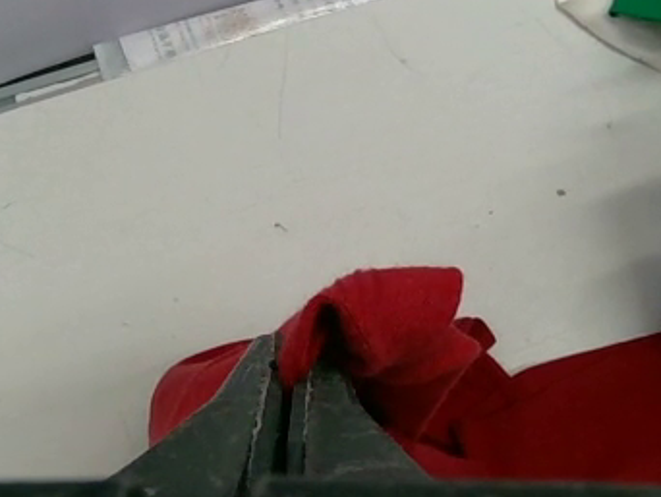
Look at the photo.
Looking at this photo, what's the depth of point x=644, y=130 in meters? Answer: About 0.581 m
depth of point x=517, y=432
[meters] Answer: About 0.465 m
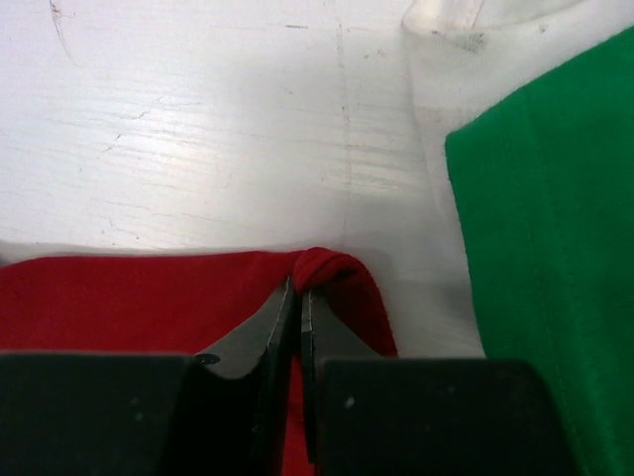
Looking at this photo, what's the depth of point x=319, y=343 in meters? Answer: About 0.086 m
depth of point x=138, y=56
[meters] Answer: About 0.150 m
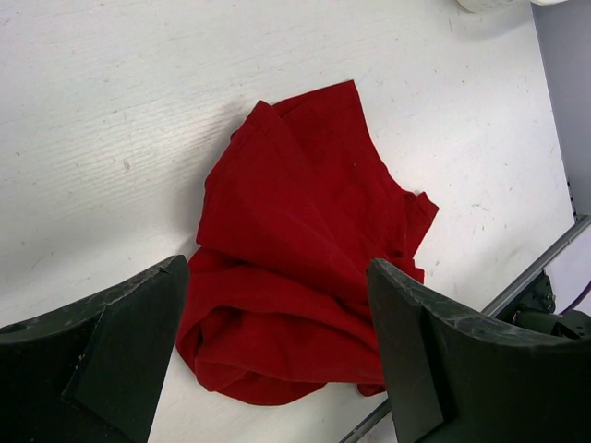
Looking at this photo, what's the depth of point x=70, y=408 in meters? Answer: About 0.073 m
depth of point x=560, y=269
[meters] Answer: About 0.594 m
